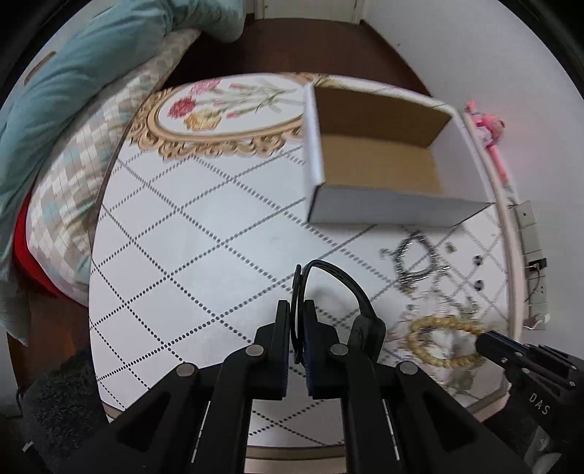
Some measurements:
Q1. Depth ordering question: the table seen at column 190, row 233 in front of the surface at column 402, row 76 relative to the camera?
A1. Yes.

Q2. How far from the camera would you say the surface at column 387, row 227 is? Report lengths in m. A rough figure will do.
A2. Close to 0.21 m.

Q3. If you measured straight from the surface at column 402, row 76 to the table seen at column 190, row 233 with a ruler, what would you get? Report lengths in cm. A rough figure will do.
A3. It's about 151 cm.

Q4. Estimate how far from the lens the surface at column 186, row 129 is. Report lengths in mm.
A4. Close to 233 mm.

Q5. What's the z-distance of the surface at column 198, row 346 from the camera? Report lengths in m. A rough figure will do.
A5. It's 0.17 m away.

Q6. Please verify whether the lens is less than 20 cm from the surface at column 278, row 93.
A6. No.

